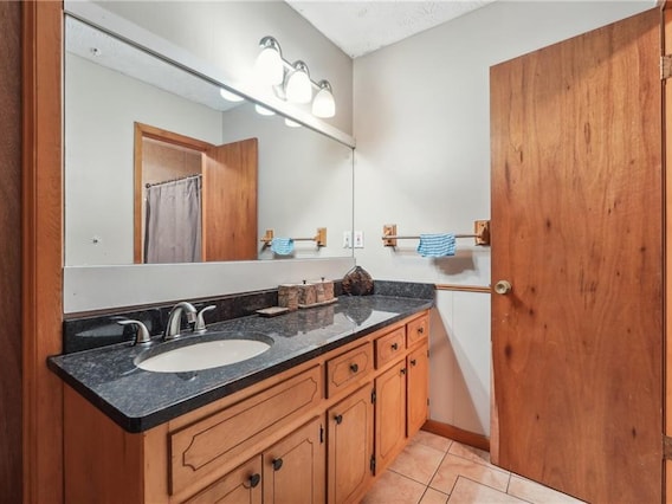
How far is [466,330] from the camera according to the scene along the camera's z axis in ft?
6.03

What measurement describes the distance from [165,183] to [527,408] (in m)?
1.89

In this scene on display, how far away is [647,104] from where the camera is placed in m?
1.28

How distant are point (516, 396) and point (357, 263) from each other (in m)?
1.15

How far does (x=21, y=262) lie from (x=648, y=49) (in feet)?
7.51

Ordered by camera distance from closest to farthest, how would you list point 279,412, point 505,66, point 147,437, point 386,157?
point 147,437, point 279,412, point 505,66, point 386,157

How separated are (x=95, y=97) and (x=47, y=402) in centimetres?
94

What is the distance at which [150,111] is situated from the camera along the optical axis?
1202mm

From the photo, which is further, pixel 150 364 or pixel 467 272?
pixel 467 272

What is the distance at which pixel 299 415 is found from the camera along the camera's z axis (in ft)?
3.20

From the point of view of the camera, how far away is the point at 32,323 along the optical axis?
0.88 meters

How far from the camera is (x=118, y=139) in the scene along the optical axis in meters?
1.11

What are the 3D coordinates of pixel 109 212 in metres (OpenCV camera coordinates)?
(-0.77, -0.13, 1.08)

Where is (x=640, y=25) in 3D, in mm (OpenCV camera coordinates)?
(1182, -880, 1289)

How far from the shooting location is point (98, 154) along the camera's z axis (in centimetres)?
105

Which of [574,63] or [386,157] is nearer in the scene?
[574,63]

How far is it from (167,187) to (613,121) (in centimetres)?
181

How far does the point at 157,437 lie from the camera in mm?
631

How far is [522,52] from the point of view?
1.71 metres

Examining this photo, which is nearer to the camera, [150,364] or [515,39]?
[150,364]

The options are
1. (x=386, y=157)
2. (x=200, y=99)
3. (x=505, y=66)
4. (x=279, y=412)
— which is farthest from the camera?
(x=386, y=157)

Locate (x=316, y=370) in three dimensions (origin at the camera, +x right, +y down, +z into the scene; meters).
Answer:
(-0.06, 0.38, 1.04)

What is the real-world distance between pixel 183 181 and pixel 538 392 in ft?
6.02
